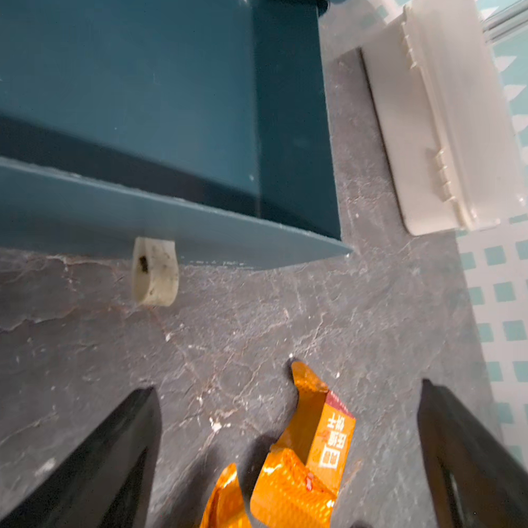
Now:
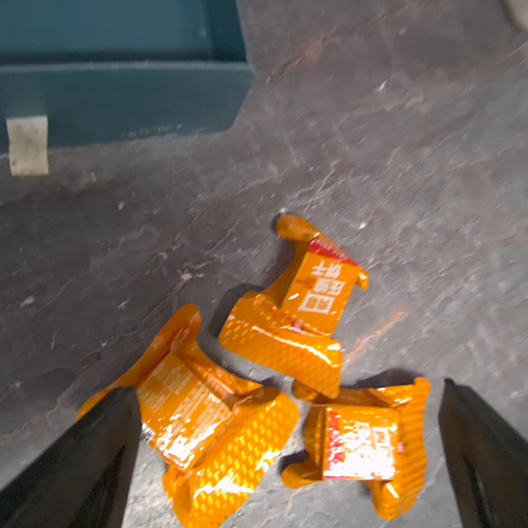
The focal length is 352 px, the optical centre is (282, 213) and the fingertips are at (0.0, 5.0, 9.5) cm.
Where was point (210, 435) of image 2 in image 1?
out of view
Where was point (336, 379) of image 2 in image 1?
out of view
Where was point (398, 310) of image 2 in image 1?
[358, 460]
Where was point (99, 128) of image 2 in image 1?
[184, 254]
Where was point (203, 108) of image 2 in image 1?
[276, 257]
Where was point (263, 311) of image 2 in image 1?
[286, 470]
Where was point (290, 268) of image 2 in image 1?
[298, 418]
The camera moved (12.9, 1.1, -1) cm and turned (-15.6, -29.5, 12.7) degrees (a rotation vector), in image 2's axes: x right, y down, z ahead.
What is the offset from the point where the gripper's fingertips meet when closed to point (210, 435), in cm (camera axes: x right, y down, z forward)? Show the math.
Match in image 1: out of view, so can't triangulate
Estimated depth ≈ 16.7 cm
Right of the camera ≈ -3.4 cm
Down from the camera ≈ 9.9 cm
From the fingertips = (right, down, depth) - fingertips = (-3.4, 9.9, 16.7) - (0.0, 5.0, 9.5) = (-3.4, 4.9, 7.2) cm
Between the fingers? no
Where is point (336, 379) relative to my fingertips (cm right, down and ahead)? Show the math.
Match in image 1: out of view, so can't triangulate
Estimated depth ≈ 19.3 cm
Right of the camera ≈ 3.0 cm
Down from the camera ≈ 8.6 cm
From the fingertips = (right, down, depth) - fingertips = (3.0, 8.6, 19.3) - (0.0, 5.0, 9.5) = (3.0, 3.6, 9.8) cm
Between the fingers? no
